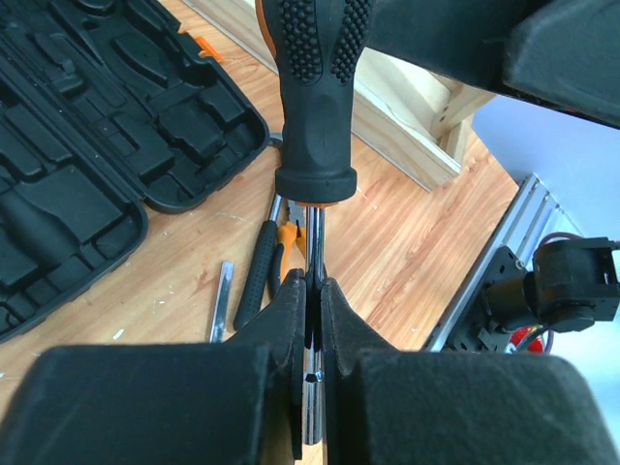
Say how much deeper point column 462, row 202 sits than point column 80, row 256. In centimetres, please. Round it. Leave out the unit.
26
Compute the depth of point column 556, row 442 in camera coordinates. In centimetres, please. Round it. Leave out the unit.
3
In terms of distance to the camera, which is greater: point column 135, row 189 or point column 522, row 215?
point column 522, row 215
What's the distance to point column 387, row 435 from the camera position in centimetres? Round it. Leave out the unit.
3
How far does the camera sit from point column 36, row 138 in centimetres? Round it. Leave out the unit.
27
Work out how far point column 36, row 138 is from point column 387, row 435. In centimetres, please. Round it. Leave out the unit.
34
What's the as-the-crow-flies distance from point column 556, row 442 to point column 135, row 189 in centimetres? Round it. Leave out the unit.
31
